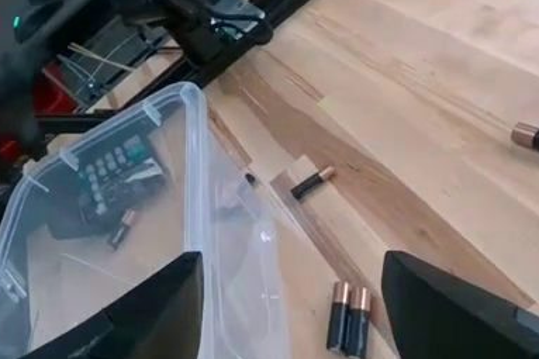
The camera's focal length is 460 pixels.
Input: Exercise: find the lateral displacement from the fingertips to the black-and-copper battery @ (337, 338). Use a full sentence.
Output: The TCP must translate sideways to align with the black-and-copper battery @ (337, 338), by 1.7 in right.
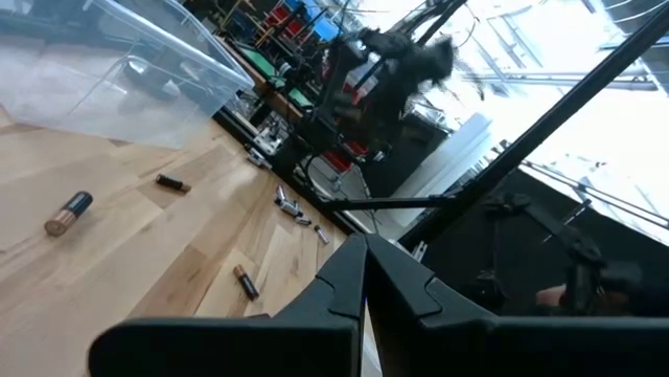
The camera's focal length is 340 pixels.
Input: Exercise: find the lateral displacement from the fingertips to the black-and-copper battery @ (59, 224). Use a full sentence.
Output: The TCP must translate sideways to align with the black-and-copper battery @ (59, 224), by 8.9 in left.
